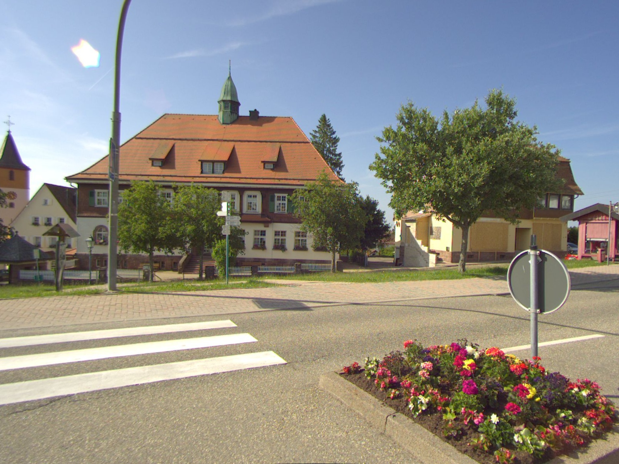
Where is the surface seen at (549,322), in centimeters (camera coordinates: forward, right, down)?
(675, 431, 156)

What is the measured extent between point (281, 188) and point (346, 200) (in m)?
10.2

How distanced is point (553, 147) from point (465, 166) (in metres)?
4.57

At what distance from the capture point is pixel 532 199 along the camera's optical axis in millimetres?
14504

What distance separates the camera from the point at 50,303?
7490mm

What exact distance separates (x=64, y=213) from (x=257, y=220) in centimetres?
3847

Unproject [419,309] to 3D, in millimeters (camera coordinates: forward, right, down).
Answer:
(7997, 2332, 1574)

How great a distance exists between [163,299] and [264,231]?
3113 centimetres

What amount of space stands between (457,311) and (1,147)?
89198mm

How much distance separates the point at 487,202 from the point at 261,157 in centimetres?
2990

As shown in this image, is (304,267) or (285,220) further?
(285,220)

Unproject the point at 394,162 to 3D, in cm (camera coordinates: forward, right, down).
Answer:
(1410, 318, -249)

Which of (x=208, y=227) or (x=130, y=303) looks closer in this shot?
(x=130, y=303)

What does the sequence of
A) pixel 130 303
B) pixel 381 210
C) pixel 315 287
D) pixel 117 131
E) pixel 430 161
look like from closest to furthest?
pixel 130 303 → pixel 117 131 → pixel 315 287 → pixel 430 161 → pixel 381 210

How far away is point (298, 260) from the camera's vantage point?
3881 centimetres

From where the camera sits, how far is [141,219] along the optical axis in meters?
29.2

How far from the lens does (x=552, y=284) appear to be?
3.54 meters

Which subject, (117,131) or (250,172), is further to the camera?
(250,172)

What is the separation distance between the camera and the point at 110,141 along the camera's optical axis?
8232 mm

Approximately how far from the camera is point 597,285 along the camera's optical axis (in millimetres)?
12449

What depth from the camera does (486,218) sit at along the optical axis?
124 ft

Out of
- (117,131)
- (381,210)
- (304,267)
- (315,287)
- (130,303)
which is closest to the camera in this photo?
(130,303)

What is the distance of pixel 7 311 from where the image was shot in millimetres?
6728
